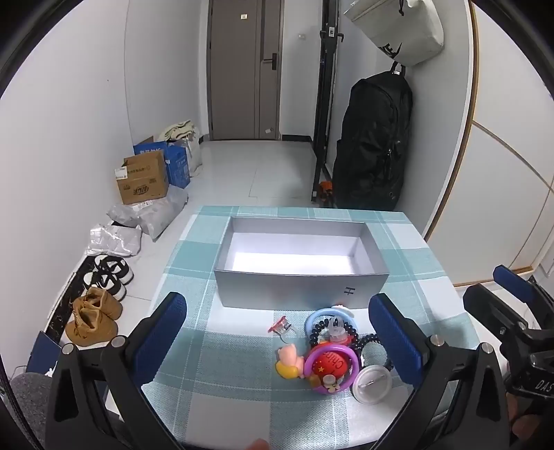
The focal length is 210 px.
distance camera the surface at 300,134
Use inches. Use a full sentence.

The surface at 300,134 appears at a camera distance of 91.5 inches.

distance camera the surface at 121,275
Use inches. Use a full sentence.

The surface at 121,275 appears at a camera distance of 26.7 inches.

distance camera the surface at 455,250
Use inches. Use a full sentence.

The surface at 455,250 appears at a camera distance of 19.0 inches.

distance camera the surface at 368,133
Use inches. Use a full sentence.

The surface at 368,133 appears at a camera distance of 17.8 inches.

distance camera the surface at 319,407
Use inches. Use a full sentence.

The surface at 319,407 appears at a camera distance of 5.8 inches.

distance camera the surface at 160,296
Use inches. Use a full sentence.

The surface at 160,296 appears at a camera distance of 9.2 inches.

